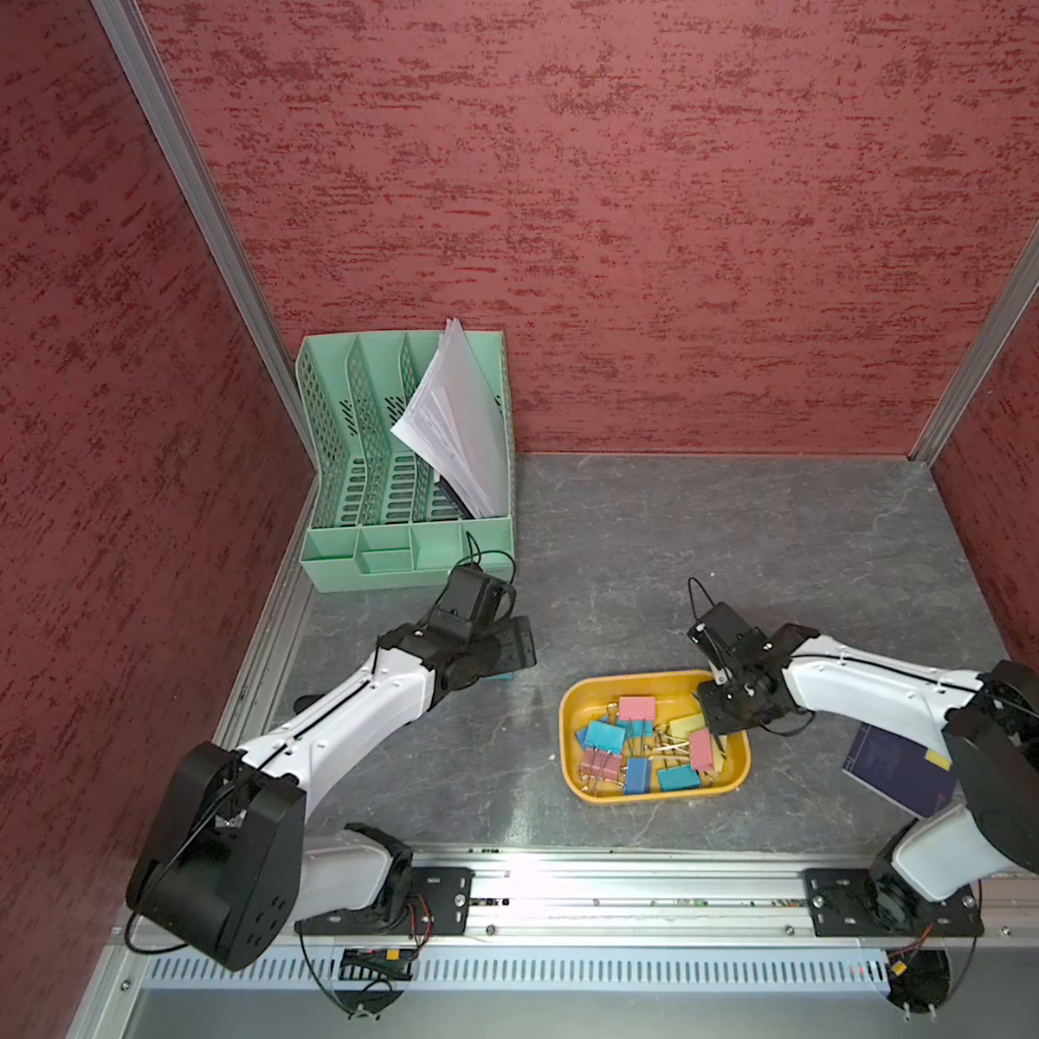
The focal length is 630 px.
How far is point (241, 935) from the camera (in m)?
0.408
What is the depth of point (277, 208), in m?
0.898
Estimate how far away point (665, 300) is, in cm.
100.6
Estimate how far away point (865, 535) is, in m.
1.120
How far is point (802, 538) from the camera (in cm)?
111.7
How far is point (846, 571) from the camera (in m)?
1.075
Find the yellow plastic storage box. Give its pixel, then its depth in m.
(623, 735), 0.838 m
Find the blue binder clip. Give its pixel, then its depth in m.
(637, 770), 0.835 m
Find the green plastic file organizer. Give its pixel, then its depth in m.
(411, 434), 0.901 m
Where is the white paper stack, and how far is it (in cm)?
(455, 421), 95.8 cm
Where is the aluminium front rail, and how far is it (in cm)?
(726, 900), 76.9 cm
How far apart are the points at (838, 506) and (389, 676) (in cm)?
88.8
